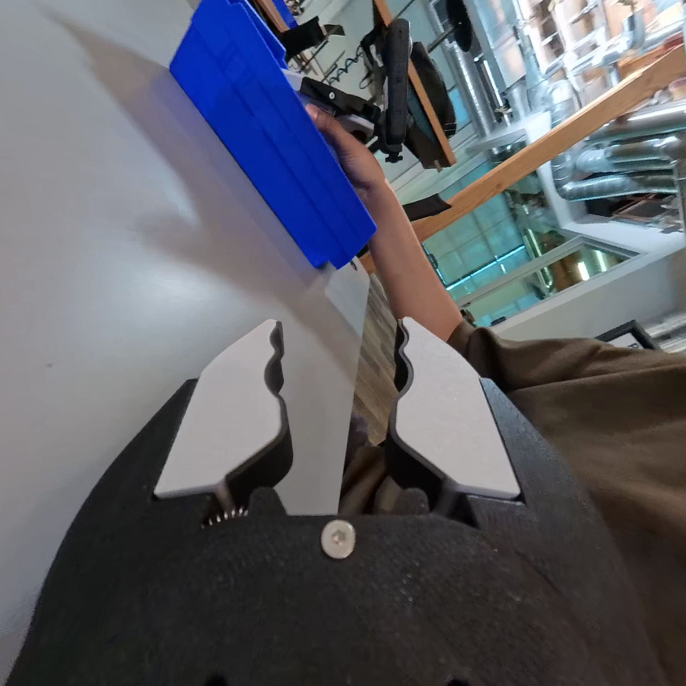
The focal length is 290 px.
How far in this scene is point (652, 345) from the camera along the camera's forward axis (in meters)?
0.720

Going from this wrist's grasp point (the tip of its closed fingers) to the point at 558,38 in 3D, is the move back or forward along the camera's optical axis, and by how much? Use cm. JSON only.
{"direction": "forward", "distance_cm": 310.6}

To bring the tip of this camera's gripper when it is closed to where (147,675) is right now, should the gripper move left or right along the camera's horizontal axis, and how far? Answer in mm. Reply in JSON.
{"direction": "left", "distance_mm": 24}

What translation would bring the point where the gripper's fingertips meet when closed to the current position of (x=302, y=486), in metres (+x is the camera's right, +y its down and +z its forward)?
(-0.026, 0.105, 0.048)

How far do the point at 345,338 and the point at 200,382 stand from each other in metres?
0.296

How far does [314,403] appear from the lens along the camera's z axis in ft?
0.823

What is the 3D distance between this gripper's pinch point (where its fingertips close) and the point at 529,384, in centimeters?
33.1

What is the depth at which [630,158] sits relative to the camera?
227.3 cm

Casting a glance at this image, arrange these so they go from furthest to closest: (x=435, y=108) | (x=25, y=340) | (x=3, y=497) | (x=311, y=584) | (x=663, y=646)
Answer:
(x=435, y=108)
(x=663, y=646)
(x=25, y=340)
(x=3, y=497)
(x=311, y=584)

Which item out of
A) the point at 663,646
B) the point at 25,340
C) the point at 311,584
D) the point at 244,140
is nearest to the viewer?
the point at 311,584

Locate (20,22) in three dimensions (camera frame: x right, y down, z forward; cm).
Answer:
(-19.8, -19.7, 17.7)

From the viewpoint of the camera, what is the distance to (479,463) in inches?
2.63

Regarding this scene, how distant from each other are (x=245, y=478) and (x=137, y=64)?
0.391m

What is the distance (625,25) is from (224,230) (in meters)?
3.280

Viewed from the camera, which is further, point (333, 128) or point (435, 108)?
point (435, 108)

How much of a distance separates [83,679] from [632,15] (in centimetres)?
342.2

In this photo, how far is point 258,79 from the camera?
300 millimetres

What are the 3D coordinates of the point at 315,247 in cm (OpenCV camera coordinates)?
(-3.7, -12.9, 38.8)

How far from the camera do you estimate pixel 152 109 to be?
253 mm

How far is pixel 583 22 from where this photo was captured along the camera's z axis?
311.4cm

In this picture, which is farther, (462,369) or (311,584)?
(462,369)

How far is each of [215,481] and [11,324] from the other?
0.113 meters

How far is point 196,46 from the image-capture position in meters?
0.298

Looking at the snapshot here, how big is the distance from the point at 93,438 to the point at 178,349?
6.0cm

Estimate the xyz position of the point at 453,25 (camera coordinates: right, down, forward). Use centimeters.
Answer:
(92.1, -265.4, 240.4)

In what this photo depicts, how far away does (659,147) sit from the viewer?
196.9 cm
